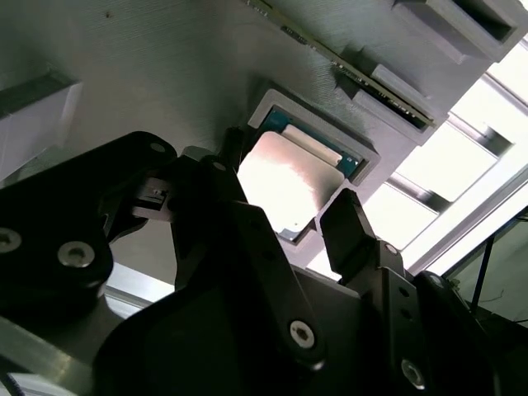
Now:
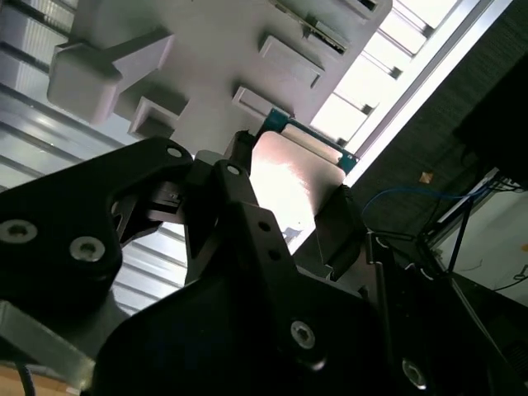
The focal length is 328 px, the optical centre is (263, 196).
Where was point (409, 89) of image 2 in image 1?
[519, 174]
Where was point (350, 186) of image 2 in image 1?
hidden
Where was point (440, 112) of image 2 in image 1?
hidden
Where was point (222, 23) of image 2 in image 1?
[175, 63]
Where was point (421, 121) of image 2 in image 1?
hidden
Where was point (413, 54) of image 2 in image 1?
out of view
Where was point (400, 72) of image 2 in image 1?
[508, 146]
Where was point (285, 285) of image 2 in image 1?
on the gripper
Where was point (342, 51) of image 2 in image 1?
[423, 126]
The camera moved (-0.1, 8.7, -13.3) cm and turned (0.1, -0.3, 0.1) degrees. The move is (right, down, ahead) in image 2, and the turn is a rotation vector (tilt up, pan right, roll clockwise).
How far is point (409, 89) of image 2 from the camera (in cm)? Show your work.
In image 1: (519, 174)
Lens distortion: small
Corrected for the turn = (519, 174) rotated by (-0.1, 0.3, -0.1) degrees = (522, 174)
Disparity in x = 522 - 409 = 113 px
Pixels from centre = 522 - 263 = 259 px
Depth = (focal length * move right - pixels from centre * move ahead) / disparity = (328 * (-0.1) - 259 * (-13.3)) / 113 = (-32.8 - (-3444.7)) / 113 = 3411.9 / 113 = 30.2 cm
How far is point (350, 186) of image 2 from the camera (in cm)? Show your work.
In image 1: hidden, so can't triangulate
Depth by eye: about 35.6 cm
